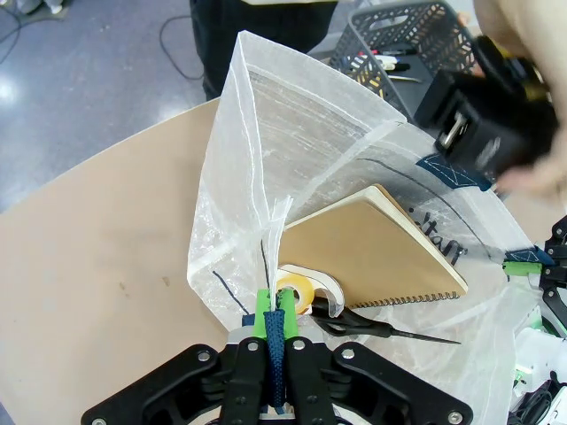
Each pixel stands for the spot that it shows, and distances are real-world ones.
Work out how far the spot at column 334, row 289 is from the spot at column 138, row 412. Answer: 25.6 cm
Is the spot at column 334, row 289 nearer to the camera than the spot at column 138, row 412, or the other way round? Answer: The spot at column 138, row 412
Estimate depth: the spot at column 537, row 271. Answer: 19.6 cm
